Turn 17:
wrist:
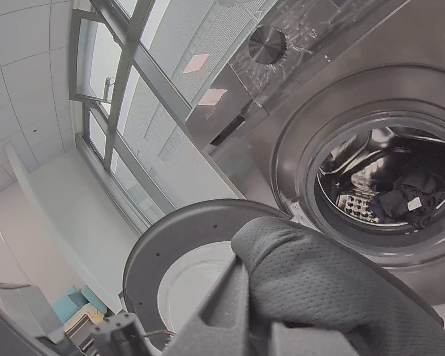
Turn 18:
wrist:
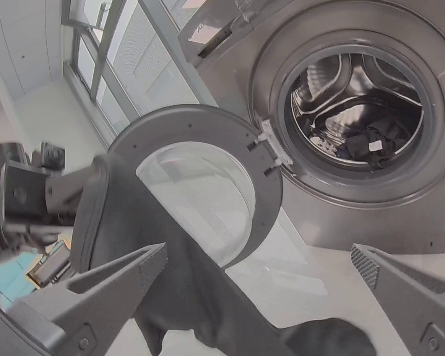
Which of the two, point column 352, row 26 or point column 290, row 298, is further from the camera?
point column 290, row 298
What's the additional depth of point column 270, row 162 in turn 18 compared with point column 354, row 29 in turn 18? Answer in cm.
25.1
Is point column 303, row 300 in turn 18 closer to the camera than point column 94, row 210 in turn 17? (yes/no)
yes
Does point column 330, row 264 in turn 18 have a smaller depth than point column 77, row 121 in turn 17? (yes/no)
yes
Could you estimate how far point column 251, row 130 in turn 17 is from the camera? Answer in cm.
36.3
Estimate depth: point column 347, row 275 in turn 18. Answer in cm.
52.8
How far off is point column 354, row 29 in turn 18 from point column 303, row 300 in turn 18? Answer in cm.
72.4
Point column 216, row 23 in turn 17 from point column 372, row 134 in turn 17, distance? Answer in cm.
113.6
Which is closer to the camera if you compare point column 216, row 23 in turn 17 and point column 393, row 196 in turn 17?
point column 393, row 196 in turn 17
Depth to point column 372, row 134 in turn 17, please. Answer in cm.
45.8
